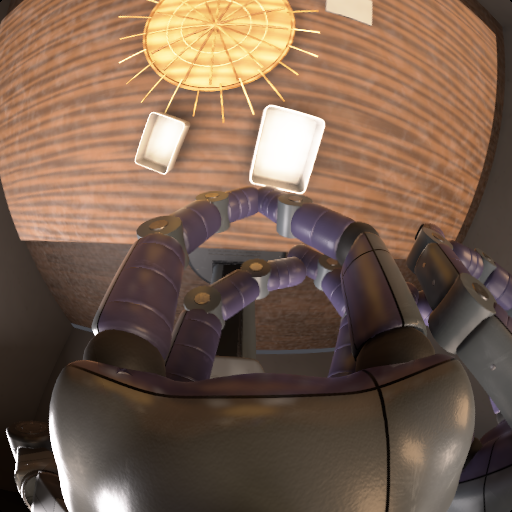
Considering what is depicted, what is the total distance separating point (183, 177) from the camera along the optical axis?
0.502m

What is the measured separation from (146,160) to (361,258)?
1.806 feet

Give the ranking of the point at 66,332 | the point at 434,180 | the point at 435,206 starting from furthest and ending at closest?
the point at 66,332 → the point at 435,206 → the point at 434,180

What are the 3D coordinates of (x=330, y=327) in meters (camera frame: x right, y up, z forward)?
(0.784, -0.753, 2.115)

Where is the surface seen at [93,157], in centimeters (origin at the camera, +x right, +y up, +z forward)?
(-45.0, 27.3, 44.1)

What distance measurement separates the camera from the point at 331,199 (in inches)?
21.44

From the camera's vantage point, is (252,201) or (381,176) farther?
(381,176)

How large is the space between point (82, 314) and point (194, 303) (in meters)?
2.926

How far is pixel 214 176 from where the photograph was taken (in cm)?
50.5

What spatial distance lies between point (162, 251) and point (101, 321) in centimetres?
3.4

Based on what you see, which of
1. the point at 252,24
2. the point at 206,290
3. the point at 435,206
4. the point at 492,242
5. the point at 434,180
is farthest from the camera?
the point at 492,242

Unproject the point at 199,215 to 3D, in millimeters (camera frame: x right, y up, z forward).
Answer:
(-27, 20, 102)

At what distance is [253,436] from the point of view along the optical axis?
21 millimetres

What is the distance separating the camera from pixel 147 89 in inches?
14.20

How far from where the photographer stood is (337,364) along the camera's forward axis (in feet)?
0.276

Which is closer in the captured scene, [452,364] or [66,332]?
[452,364]

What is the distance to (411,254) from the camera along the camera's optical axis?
0.087m

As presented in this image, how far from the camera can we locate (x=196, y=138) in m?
0.447

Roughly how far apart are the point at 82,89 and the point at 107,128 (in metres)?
0.158

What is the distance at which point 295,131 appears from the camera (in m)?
0.440

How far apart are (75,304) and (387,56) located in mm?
3134

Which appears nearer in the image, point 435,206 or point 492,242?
point 435,206

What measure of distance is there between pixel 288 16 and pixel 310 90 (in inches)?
7.78
